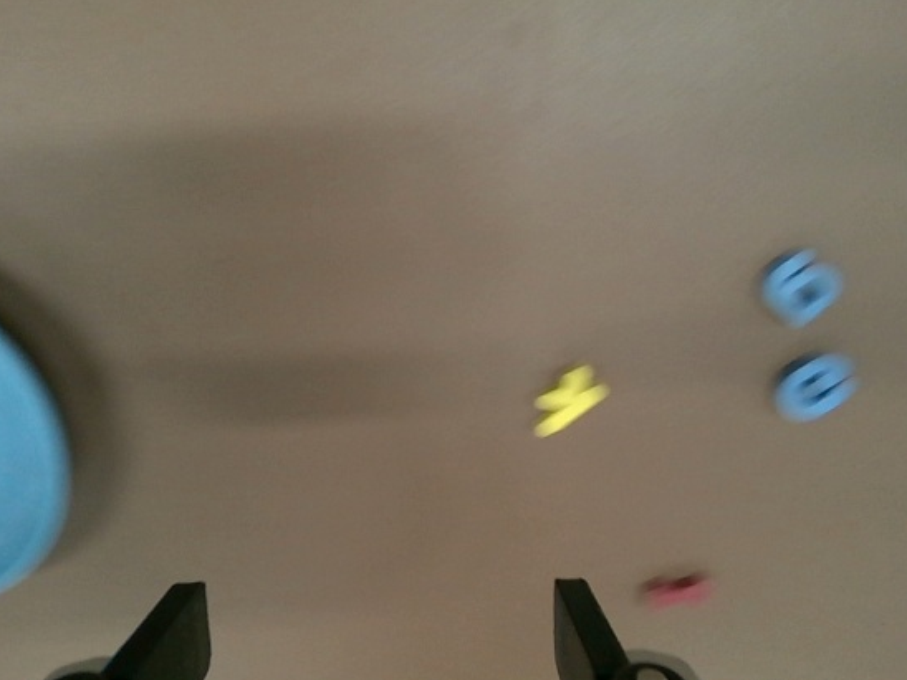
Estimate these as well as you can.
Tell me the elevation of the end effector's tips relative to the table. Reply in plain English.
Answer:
To bring its tips level with the table, the hand must descend 16.6 centimetres.
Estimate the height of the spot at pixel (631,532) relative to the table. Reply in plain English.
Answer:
Measured up from the table, the spot at pixel (631,532) is at 0.0 centimetres.
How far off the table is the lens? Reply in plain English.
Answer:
The lens's height over the table is 29.5 centimetres.
